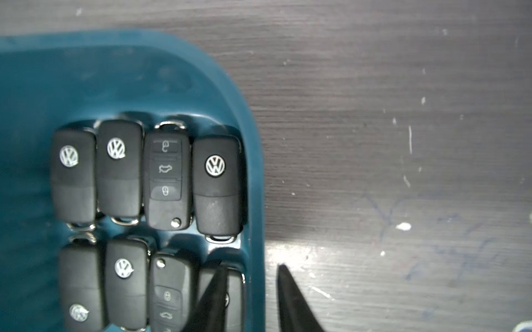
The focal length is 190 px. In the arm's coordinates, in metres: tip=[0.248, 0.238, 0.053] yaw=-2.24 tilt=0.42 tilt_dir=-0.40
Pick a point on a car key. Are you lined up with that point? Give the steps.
Car key: at (119, 139)
Where the gripper would land: (259, 273)
Error right in the image ≈ -0.089 m
Error up in the image ≈ 0.065 m
Image right, in the arm's axes = (cos(yaw), sin(yaw)) = (cos(-2.24), sin(-2.24)) = (-0.620, -0.784)
Image up, in the arm's axes = (-sin(yaw), cos(yaw)) = (0.784, -0.620)
Move = error right × image right + error up × image up = -0.089 × (-0.620, -0.784) + 0.065 × (0.784, -0.620) = (0.106, 0.029) m
Target = tip + move = (0.248, 0.238) + (0.106, 0.029) = (0.354, 0.267) m
Distance to move = √(0.106² + 0.029²) = 0.110 m
Lined up (within 0.02 m)? 0.110 ≥ 0.02, so no
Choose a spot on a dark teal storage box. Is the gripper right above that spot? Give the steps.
Dark teal storage box: at (93, 75)
Where the gripper would land: (259, 273)
Error right in the image ≈ -0.083 m
Error up in the image ≈ 0.092 m
Image right, in the arm's axes = (cos(yaw), sin(yaw)) = (cos(-2.24), sin(-2.24)) = (-0.620, -0.784)
Image up, in the arm's axes = (-sin(yaw), cos(yaw)) = (0.784, -0.620)
Move = error right × image right + error up × image up = -0.083 × (-0.620, -0.784) + 0.092 × (0.784, -0.620) = (0.124, 0.008) m
Target = tip + move = (0.248, 0.238) + (0.124, 0.008) = (0.372, 0.246) m
Distance to move = √(0.124² + 0.008²) = 0.124 m
Lined up (within 0.02 m)? 0.124 ≥ 0.02, so no
